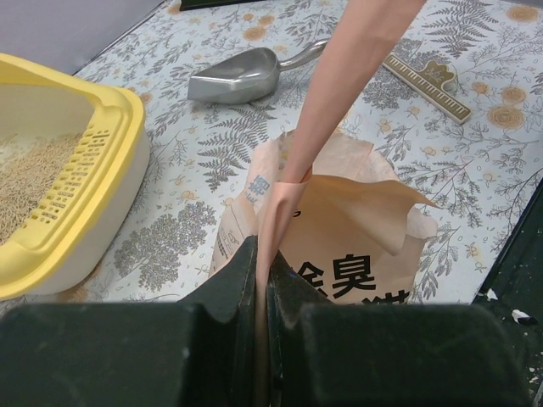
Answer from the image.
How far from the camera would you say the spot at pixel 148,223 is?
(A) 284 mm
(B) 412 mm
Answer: B
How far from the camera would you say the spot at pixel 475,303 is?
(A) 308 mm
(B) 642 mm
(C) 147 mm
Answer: A
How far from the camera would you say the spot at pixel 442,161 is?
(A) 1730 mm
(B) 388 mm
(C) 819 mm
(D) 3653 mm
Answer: B
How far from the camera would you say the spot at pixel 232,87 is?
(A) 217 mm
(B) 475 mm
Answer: B
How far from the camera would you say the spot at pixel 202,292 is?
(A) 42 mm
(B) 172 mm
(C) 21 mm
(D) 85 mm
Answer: D
